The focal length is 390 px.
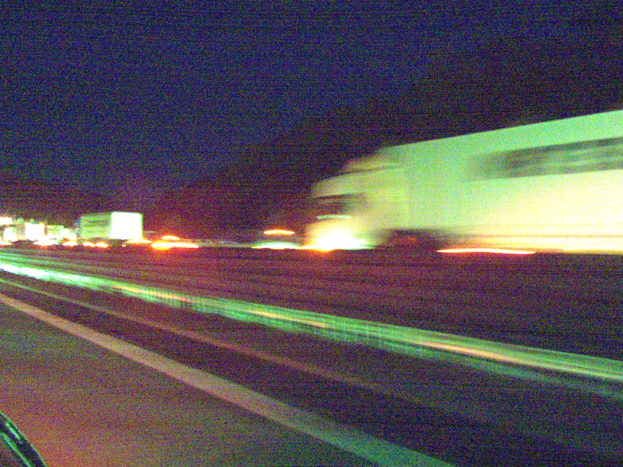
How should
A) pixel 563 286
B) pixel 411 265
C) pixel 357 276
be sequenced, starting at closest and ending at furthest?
pixel 563 286 < pixel 411 265 < pixel 357 276

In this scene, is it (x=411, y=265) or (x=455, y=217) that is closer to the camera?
(x=411, y=265)

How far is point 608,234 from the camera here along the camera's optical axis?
867cm

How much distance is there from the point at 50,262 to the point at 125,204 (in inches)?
1111

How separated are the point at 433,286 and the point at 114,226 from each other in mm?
38413

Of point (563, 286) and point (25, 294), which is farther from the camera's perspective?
point (25, 294)

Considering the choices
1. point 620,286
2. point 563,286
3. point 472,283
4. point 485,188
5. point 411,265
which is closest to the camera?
point 620,286

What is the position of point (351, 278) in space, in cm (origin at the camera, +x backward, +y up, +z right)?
(-451, -51, 47)

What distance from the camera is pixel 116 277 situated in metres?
8.57

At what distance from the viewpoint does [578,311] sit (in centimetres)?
306

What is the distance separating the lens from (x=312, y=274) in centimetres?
486

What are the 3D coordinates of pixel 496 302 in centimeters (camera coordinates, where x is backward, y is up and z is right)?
(-345, -59, 164)

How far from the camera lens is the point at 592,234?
8.87 m

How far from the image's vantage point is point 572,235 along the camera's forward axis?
9114mm

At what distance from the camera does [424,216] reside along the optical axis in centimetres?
1148

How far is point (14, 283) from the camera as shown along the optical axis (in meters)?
12.5

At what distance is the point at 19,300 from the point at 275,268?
322 inches

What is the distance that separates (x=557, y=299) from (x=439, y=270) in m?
0.98

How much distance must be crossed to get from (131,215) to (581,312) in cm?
4047

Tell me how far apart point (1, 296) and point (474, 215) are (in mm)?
12863

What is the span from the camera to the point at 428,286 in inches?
151

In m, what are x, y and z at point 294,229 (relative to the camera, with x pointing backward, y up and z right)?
(-62.21, 0.71, -2.65)

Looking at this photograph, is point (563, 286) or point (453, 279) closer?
point (563, 286)
